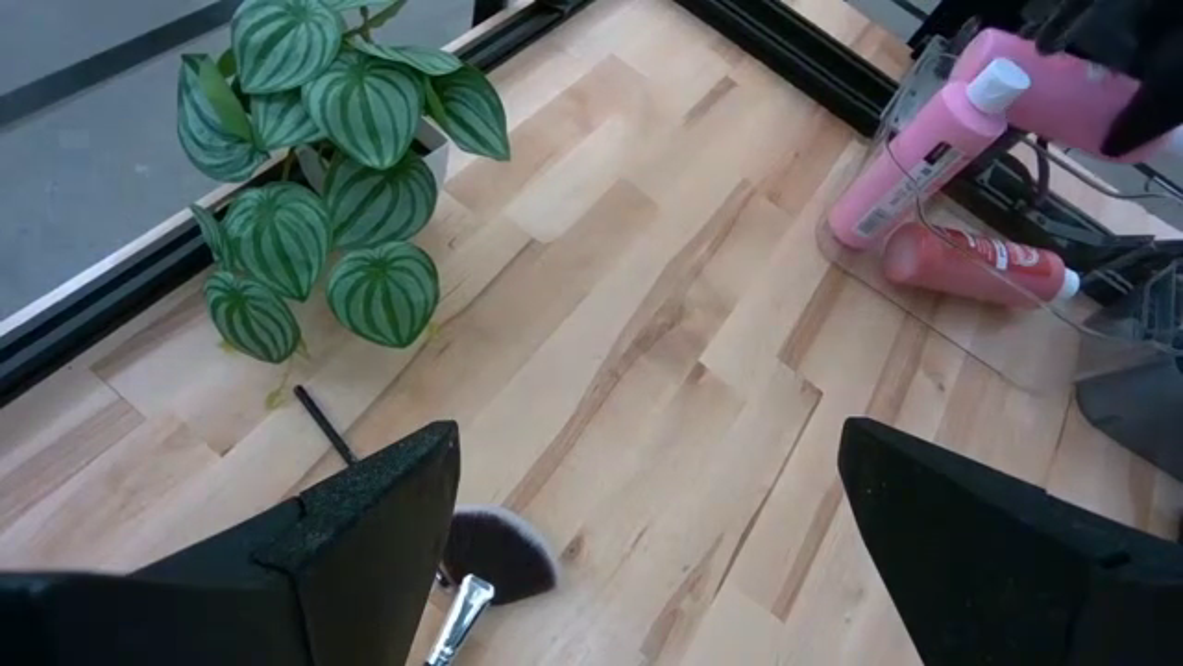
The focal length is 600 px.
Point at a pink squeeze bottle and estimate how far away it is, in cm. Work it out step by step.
Position in the image: (954, 128)
Edge pixels: (904, 128), (952, 176)
Span in pixels = sqrt((952 - 904)^2 + (176 - 128)^2) = 68 px
Physical span ≈ 4.7 cm
Distance = focal length * physical span / span in pixels = 600 * 4.7 / 68 = 41.5 cm
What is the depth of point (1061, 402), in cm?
48.6
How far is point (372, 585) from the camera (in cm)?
7.6
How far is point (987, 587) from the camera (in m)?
0.071
